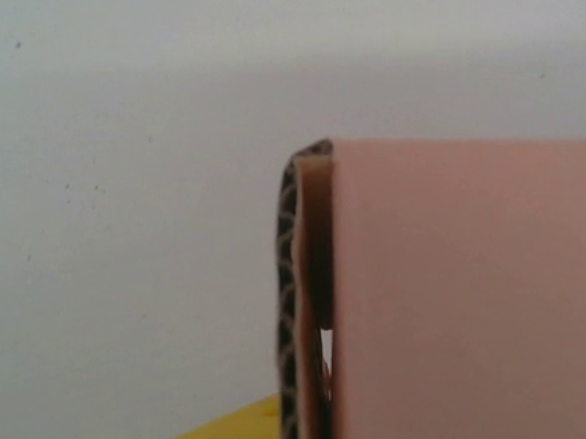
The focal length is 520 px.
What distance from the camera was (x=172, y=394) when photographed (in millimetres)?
171

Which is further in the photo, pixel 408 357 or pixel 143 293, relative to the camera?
pixel 143 293

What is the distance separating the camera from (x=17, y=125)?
19.8cm

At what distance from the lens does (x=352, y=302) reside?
0.212 feet

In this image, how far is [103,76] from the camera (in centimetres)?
21.0

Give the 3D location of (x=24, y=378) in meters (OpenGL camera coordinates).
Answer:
(-0.084, -0.050, -0.167)

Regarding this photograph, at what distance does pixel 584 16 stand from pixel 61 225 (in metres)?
0.266

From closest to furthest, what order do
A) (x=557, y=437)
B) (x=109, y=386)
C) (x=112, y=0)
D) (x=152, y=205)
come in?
(x=557, y=437)
(x=109, y=386)
(x=152, y=205)
(x=112, y=0)

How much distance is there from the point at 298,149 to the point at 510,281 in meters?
0.151

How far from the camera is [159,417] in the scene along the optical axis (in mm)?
168

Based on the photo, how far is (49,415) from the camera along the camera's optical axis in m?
0.164

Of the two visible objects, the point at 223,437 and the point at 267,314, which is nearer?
the point at 223,437

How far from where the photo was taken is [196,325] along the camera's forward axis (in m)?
0.180

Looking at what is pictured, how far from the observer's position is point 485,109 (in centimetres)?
23.1

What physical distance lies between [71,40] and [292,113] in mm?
94

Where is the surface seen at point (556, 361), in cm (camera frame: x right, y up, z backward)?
(3.1, -1.7, -6.0)

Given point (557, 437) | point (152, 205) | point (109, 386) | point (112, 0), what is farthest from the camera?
point (112, 0)

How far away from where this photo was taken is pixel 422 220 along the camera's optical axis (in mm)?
71

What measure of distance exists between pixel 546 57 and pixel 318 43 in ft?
0.371

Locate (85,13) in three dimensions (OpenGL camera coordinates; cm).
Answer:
(-8.6, 8.6, -22.0)

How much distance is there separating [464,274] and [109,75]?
0.185 metres

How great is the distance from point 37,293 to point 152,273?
0.122 feet

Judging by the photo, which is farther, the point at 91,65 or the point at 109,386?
the point at 91,65
